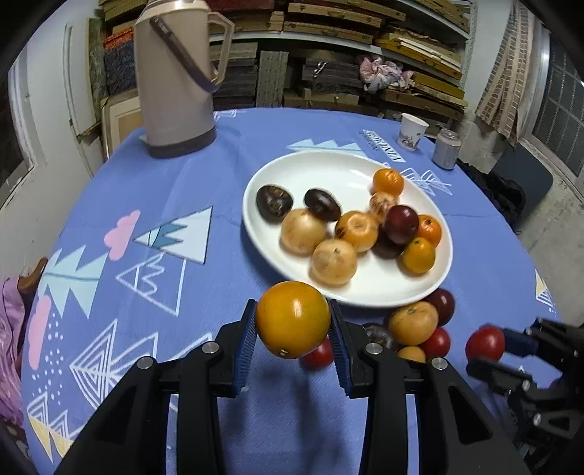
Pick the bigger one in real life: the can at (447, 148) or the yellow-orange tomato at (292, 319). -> can
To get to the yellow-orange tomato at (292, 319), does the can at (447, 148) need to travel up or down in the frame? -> down
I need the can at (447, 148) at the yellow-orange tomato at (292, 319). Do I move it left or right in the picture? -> left
